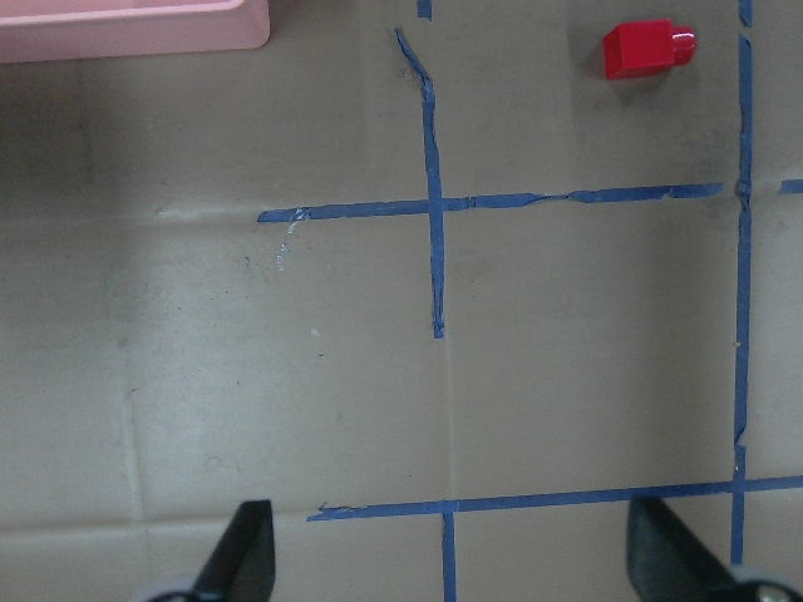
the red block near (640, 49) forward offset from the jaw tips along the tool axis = 25.8 centimetres
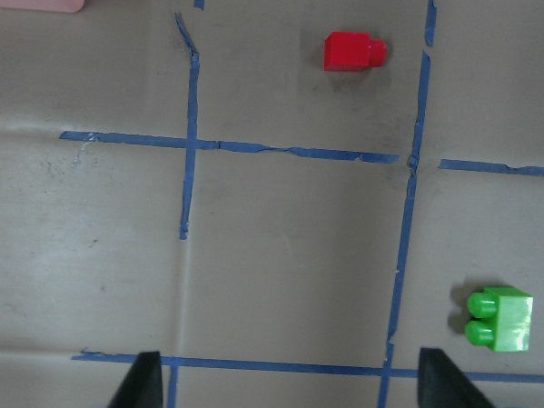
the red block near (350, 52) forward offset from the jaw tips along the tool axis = 25.8 centimetres
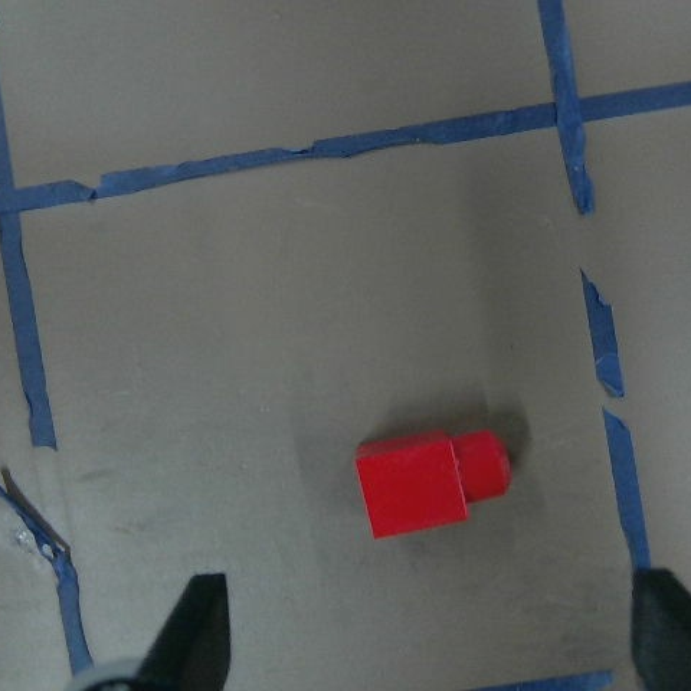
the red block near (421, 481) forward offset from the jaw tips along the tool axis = 8.5 centimetres
